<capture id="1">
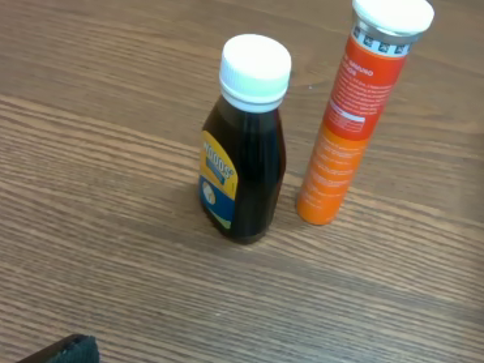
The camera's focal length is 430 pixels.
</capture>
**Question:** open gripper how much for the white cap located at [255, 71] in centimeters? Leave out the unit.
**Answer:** 2.8

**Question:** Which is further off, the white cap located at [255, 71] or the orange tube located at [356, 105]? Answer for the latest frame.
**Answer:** orange tube

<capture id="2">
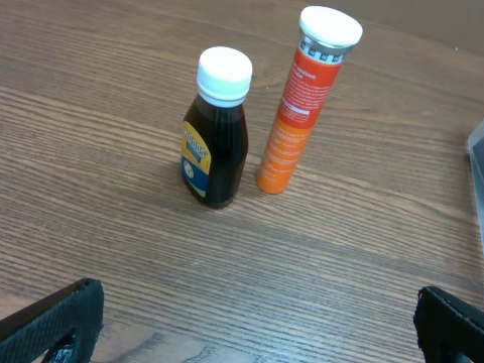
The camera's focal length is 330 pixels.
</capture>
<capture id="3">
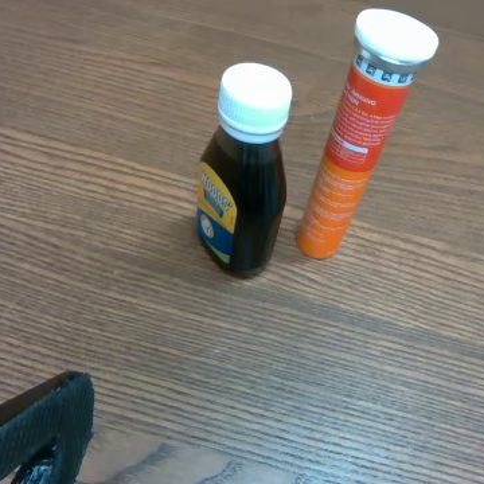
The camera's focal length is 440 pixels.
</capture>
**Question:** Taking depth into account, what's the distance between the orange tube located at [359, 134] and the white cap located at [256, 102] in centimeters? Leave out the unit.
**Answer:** 5.2

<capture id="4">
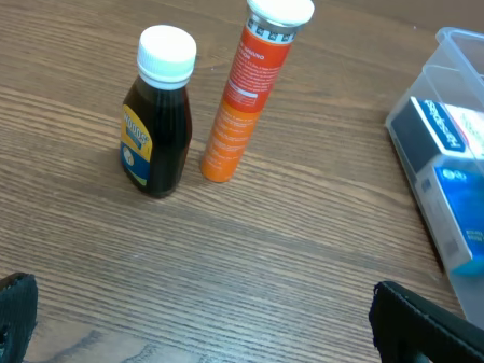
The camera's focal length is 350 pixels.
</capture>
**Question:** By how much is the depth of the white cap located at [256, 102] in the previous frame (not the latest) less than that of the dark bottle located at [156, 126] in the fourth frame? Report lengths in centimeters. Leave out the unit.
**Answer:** 2.9

